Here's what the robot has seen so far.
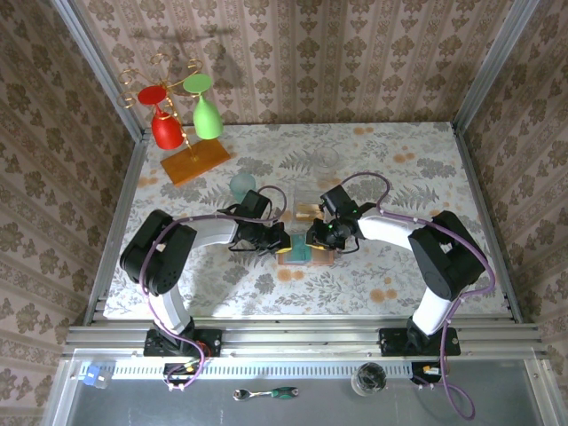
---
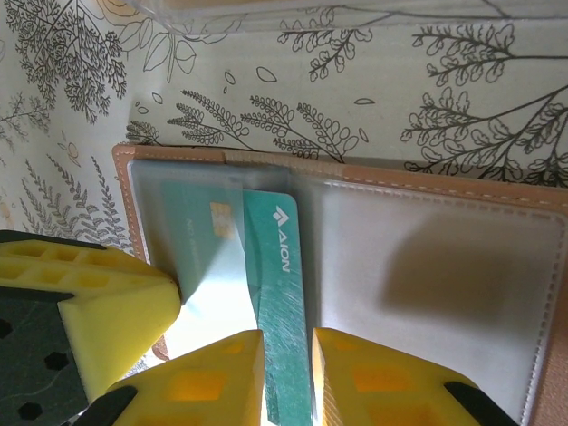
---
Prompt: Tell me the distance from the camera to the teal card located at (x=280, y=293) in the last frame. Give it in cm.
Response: roughly 10.5 centimeters

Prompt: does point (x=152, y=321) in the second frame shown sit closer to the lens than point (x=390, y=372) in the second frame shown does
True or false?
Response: false

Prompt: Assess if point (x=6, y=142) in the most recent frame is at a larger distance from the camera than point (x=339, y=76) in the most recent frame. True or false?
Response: true

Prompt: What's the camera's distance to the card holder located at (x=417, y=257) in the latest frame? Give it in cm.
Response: roughly 8.6 centimeters

